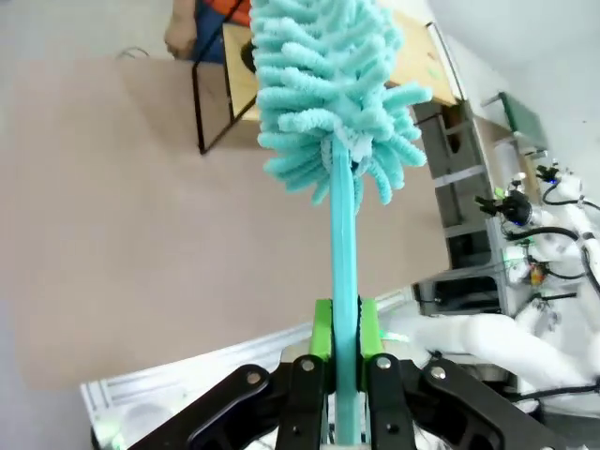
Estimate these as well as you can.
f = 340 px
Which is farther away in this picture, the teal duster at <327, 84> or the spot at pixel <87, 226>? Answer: the spot at pixel <87, 226>
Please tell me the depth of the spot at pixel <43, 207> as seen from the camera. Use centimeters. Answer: roughly 45.9 cm
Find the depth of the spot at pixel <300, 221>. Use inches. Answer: roughly 30.0 in
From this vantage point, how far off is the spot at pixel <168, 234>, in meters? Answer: roughly 0.588 m
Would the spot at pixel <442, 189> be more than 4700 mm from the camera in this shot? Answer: no
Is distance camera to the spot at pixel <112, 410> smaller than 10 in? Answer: no
